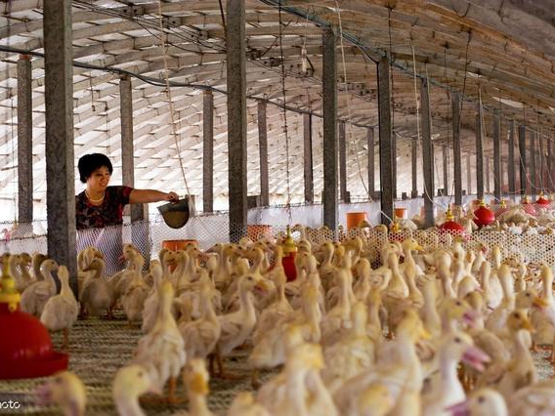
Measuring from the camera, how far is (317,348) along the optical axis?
11.5 ft

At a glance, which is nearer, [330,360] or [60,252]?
[330,360]

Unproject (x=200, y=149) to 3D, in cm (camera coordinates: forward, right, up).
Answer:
(2711, -233, 177)

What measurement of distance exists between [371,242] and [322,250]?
1.27 meters

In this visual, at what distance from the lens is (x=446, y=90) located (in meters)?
22.9

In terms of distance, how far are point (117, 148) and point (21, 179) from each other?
11.0 m

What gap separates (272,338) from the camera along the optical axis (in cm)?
468

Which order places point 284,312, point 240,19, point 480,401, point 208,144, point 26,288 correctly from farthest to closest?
point 208,144
point 240,19
point 26,288
point 284,312
point 480,401

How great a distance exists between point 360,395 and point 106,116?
18.9m

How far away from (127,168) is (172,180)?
13.1 meters

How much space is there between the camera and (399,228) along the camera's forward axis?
10373 mm

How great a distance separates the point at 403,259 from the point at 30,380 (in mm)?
4438

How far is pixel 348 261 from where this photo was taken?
260 inches

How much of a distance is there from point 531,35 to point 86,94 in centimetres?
1346

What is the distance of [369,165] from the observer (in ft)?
95.2

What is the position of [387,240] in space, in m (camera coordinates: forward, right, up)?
(8.93, 1.10, -0.33)

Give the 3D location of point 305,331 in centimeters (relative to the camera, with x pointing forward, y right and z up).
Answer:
(439, 14, -61)

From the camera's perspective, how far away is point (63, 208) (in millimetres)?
7096

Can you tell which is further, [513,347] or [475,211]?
[475,211]

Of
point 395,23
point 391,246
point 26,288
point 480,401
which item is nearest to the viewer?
point 480,401

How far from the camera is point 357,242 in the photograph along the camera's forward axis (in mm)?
8538

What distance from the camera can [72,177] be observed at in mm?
7166
